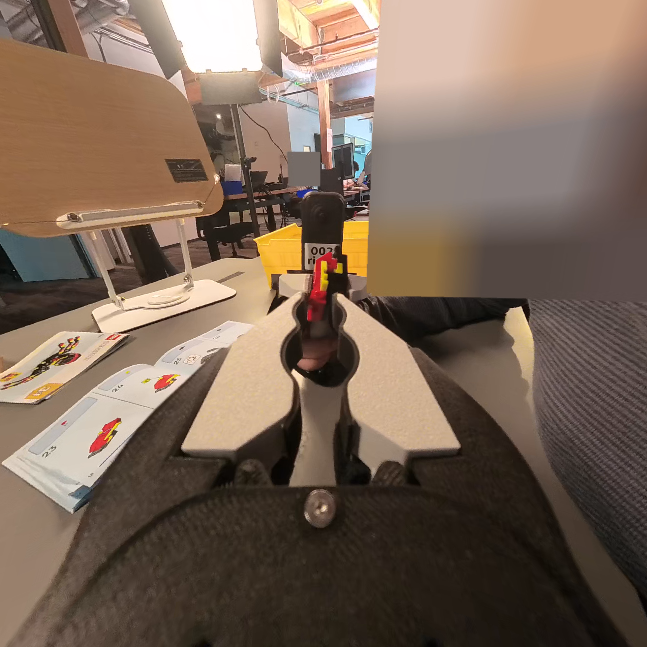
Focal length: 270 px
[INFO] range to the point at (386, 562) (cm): 4.4
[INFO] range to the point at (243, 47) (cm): 73.0
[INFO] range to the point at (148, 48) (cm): 401.7
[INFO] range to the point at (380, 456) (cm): 6.8
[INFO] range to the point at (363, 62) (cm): 464.7
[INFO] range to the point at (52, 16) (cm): 191.9
